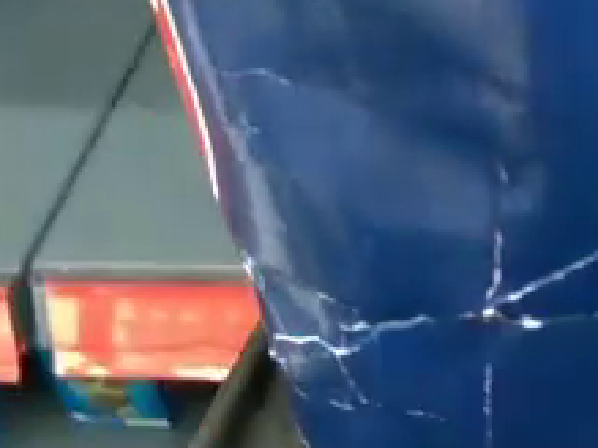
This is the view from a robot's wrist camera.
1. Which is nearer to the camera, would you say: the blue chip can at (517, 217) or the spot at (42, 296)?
The closer one is the blue chip can at (517, 217).
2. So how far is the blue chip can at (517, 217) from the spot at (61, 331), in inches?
It's about 13.7 in.
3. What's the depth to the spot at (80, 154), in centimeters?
Approximately 40.9 cm.
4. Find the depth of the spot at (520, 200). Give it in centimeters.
The spot at (520, 200) sits about 5.3 cm away.
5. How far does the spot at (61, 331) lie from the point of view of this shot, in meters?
Its depth is about 0.383 m.
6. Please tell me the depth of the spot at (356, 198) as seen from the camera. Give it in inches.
Maybe 2.3 in.
